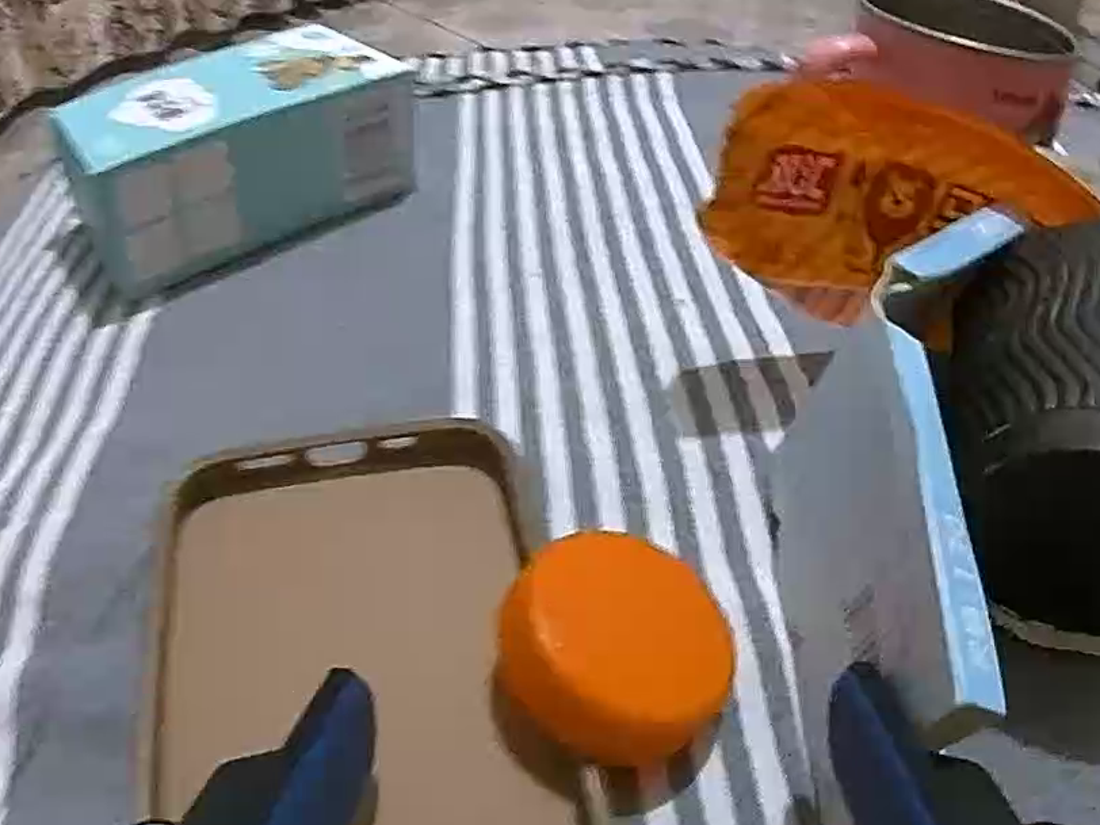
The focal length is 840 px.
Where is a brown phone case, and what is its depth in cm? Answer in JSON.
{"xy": [325, 558], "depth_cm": 15.5}
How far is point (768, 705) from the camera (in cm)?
14.3
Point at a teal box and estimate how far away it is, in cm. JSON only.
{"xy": [230, 151], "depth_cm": 21.1}
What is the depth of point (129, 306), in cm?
21.6
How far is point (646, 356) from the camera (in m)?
0.206
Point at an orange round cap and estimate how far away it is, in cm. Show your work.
Position in the image: (615, 646)
Edges: (505, 594), (723, 712)
Apparent span = √((723 - 505)² + (712 - 594)²) = 248 px
Actual span ≈ 3.9 cm
Depth = focal length · actual span / apparent span = 840 · 3.9 / 248 = 13.2 cm
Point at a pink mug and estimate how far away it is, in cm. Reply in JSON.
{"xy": [971, 44], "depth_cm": 20.6}
